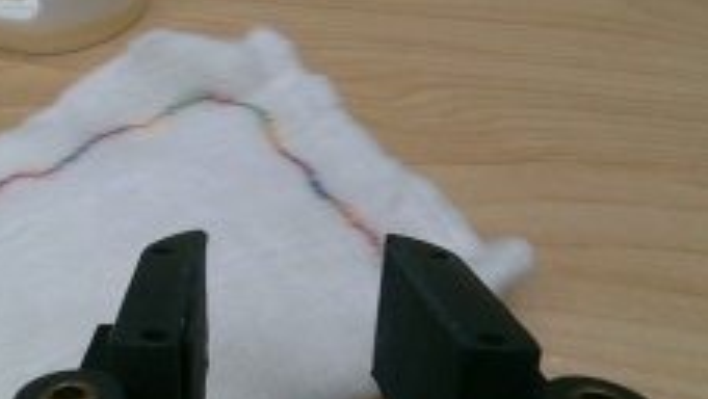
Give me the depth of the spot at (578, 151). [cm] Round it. 21 cm, roughly.
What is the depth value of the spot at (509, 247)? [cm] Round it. Roughly 17 cm.
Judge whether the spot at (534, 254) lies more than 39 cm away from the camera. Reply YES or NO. NO
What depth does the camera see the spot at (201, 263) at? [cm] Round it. 9 cm or so.
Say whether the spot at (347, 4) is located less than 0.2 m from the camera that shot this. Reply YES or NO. NO
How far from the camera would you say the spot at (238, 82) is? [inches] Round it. That's 9 in.
